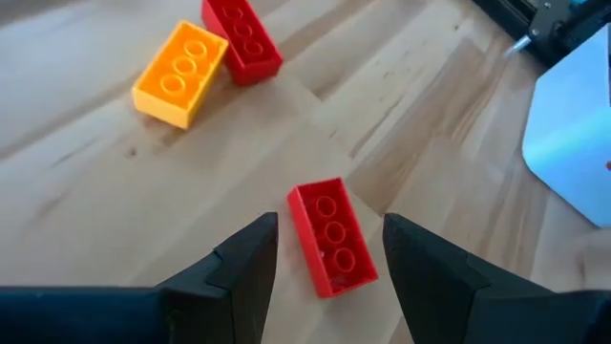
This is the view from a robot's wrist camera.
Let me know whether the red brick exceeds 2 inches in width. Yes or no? no
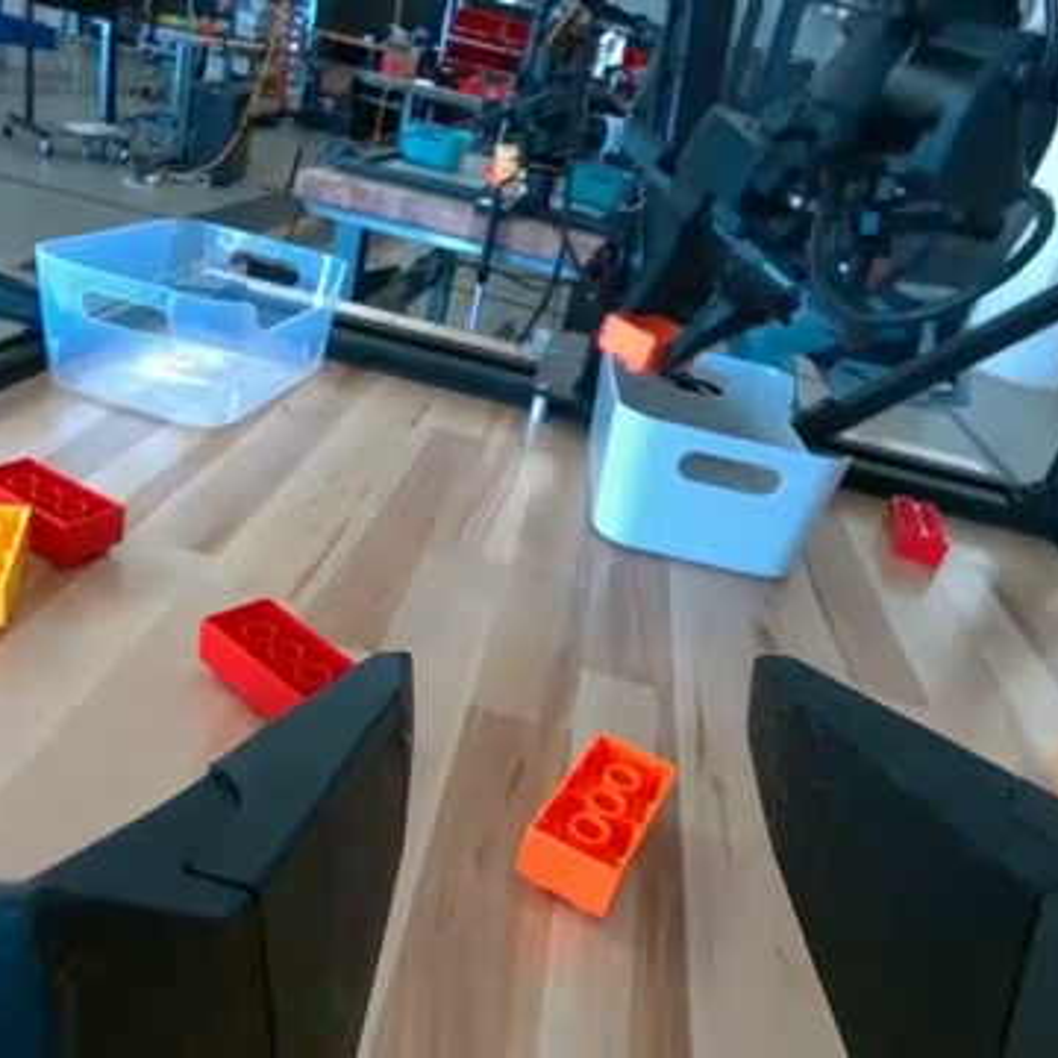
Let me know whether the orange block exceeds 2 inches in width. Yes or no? no
